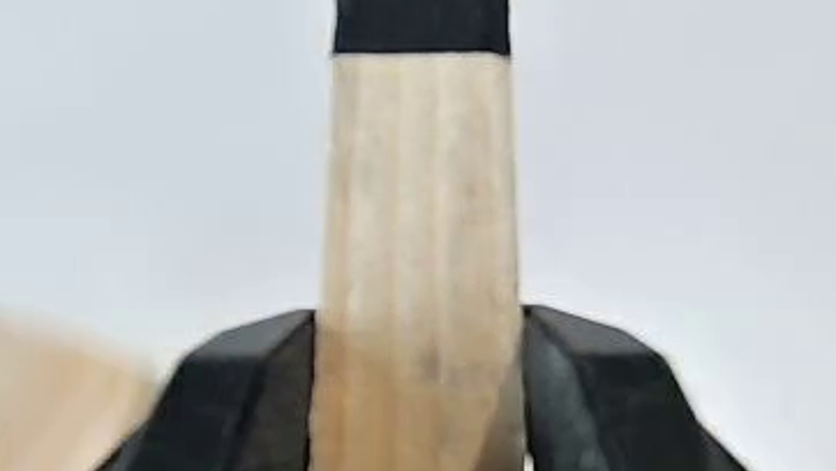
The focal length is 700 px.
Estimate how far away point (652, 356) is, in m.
0.07
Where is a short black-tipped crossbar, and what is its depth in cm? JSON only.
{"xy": [423, 181], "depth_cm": 10.4}
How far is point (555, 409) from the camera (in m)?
0.08
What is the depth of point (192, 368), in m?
0.08
